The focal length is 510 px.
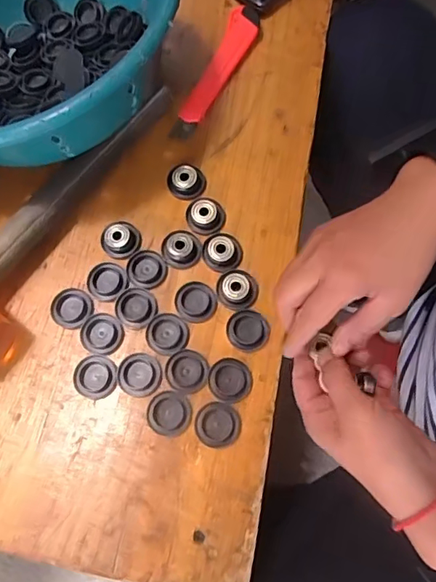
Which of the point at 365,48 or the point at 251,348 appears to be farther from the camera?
the point at 365,48

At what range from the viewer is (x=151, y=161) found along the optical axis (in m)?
0.462

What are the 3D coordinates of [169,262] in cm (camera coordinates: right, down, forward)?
(-4.1, -2.5, 43.2)

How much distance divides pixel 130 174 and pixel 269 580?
363 millimetres

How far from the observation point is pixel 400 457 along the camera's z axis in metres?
0.326

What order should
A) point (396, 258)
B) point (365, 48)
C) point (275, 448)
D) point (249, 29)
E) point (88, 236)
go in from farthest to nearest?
point (275, 448) > point (365, 48) > point (249, 29) > point (88, 236) > point (396, 258)

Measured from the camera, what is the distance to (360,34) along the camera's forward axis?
53.9cm

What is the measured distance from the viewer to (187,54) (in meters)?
0.502

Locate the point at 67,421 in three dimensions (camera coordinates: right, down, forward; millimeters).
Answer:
(-115, 99, 400)

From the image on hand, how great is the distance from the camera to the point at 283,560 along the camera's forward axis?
47.2 cm

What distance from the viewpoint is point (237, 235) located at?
43.8 centimetres

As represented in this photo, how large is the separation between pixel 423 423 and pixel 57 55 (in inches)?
18.81

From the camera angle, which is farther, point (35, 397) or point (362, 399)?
point (35, 397)

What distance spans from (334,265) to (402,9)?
0.346 meters

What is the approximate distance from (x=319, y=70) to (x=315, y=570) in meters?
0.458

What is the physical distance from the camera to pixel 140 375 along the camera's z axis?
406 millimetres

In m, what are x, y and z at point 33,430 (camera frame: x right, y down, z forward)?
(-0.140, 0.105, 0.398)

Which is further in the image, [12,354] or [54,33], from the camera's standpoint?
[54,33]

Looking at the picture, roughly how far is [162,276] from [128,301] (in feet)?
0.113

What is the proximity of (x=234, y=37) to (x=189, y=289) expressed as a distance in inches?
10.25

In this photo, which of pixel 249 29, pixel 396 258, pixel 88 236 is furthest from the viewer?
pixel 249 29

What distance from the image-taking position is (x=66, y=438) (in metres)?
0.396

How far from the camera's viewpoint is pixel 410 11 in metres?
0.511
